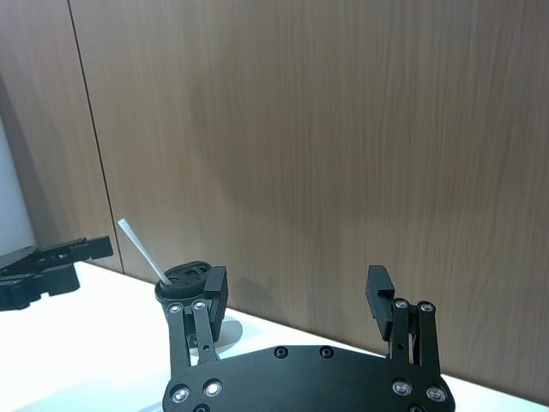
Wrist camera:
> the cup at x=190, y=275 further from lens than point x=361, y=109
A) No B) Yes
B) Yes
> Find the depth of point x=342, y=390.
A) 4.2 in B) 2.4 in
A) 4.2 in
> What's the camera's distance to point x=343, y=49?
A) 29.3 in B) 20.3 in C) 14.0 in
C) 14.0 in
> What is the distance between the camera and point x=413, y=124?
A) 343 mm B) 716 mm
A) 343 mm
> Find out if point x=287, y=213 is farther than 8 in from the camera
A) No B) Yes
B) Yes
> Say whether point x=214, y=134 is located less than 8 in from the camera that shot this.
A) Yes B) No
B) No
